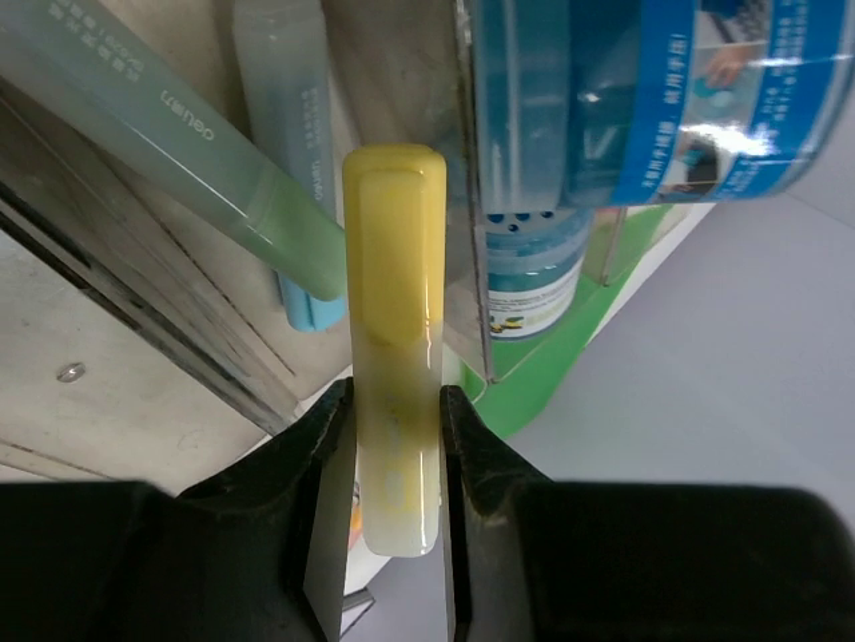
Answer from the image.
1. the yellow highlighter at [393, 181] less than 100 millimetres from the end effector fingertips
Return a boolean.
true
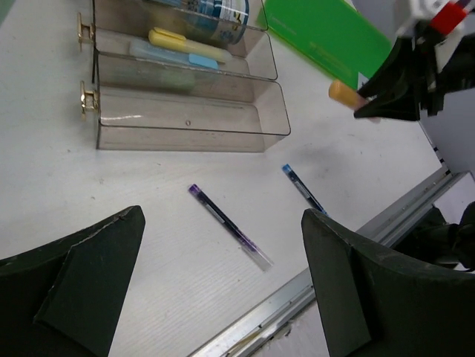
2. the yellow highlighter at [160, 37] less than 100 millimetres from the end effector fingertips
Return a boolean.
false
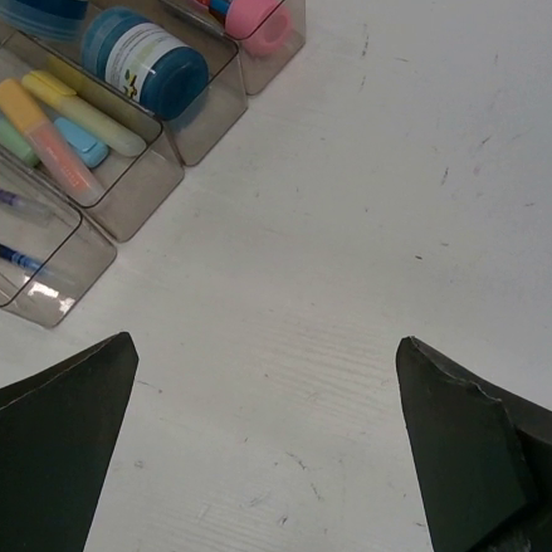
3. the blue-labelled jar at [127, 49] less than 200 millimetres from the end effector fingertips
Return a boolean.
false
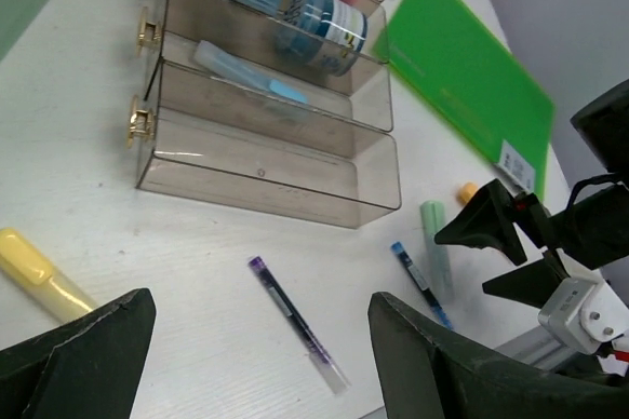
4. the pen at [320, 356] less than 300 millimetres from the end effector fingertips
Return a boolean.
true
